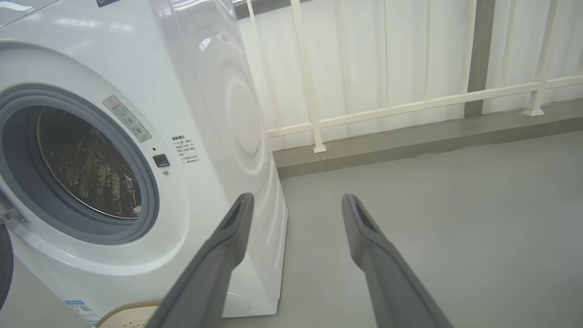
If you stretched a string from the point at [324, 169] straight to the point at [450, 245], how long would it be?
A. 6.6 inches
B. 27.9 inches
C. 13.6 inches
B
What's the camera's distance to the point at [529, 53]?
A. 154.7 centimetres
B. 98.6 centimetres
B
